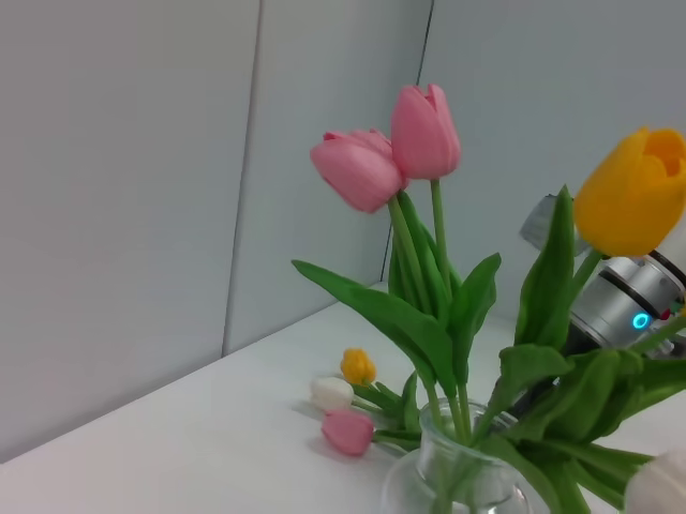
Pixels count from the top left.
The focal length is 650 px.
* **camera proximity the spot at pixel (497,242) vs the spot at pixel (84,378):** The spot at pixel (84,378)
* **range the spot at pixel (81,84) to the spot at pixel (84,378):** 0.25 metres
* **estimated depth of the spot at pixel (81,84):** 0.49 metres
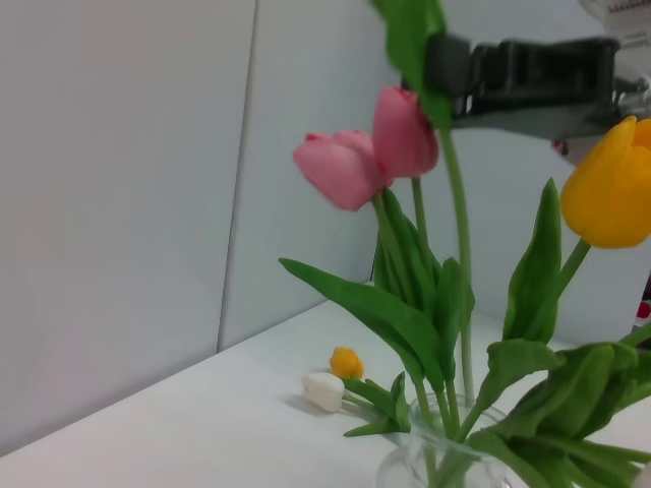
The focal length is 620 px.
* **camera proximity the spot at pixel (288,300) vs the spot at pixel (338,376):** The spot at pixel (338,376)
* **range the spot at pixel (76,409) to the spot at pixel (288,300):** 0.38 metres
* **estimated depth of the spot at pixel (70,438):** 0.54 metres
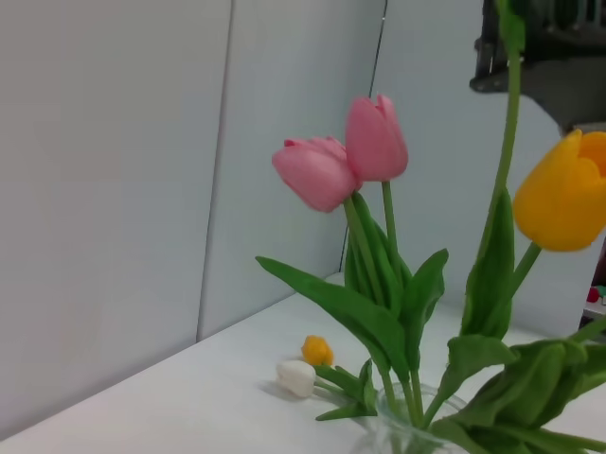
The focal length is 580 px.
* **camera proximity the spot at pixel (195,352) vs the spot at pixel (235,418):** The spot at pixel (235,418)
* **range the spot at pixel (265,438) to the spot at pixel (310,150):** 0.35 metres
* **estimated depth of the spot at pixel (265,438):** 0.56 metres
